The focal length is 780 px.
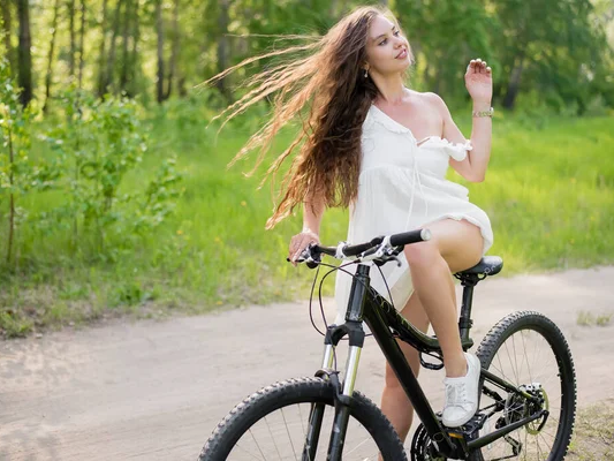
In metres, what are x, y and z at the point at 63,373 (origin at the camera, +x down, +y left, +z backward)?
(0.75, 1.28, -4.10)

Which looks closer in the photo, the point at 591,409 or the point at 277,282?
the point at 591,409

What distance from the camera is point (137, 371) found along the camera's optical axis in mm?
4178

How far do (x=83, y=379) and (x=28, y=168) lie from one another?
1.95m

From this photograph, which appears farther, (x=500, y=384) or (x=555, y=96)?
(x=555, y=96)

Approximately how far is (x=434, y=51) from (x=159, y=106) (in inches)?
581

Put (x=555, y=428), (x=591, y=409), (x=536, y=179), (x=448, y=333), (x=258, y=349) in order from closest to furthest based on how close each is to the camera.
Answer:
(x=448, y=333) < (x=555, y=428) < (x=591, y=409) < (x=258, y=349) < (x=536, y=179)

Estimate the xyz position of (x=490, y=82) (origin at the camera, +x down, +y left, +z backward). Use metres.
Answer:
(-0.53, -0.65, -2.77)

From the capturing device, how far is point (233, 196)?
8.05 meters

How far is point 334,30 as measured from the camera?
9.39 ft

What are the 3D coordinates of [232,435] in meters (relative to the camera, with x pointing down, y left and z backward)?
(0.53, 0.19, -2.01)

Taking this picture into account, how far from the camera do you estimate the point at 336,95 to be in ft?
9.20

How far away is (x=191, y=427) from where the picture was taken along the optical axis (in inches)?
140

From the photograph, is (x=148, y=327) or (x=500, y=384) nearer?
(x=500, y=384)

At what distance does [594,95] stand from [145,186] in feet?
87.1

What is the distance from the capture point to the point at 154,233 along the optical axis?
6470mm

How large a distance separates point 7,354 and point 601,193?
6.98 m

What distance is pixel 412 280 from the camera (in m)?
2.50

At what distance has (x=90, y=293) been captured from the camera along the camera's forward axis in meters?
5.24

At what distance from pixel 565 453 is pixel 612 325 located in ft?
7.48

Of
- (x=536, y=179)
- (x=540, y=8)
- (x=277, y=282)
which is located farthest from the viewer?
(x=540, y=8)

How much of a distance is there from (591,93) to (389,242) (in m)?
30.9

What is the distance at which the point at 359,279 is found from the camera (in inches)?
89.1
